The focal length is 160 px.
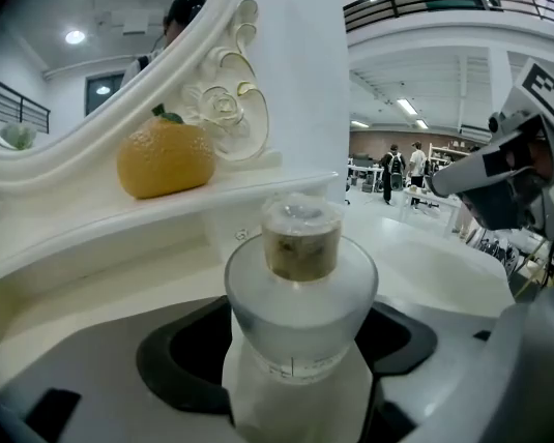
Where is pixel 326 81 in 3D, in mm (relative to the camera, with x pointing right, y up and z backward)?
(130, 393, -334)

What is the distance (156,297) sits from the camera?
133 mm

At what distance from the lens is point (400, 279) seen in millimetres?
141

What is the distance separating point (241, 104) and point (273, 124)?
0.098 meters

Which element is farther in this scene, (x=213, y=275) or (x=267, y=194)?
(x=213, y=275)

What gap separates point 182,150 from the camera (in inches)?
4.71

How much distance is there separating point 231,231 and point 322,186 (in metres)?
0.130

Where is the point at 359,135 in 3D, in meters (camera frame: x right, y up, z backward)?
(2.745, 2.945, -4.440)

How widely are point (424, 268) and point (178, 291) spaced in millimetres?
291

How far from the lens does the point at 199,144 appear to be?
130 mm

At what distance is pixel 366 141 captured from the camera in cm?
438.2

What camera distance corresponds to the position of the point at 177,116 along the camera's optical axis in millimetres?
118

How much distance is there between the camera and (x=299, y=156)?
360 millimetres

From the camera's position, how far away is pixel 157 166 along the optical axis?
110 millimetres

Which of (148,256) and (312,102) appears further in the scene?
(312,102)

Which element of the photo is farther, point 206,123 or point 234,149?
point 234,149

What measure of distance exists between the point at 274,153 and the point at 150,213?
238 mm
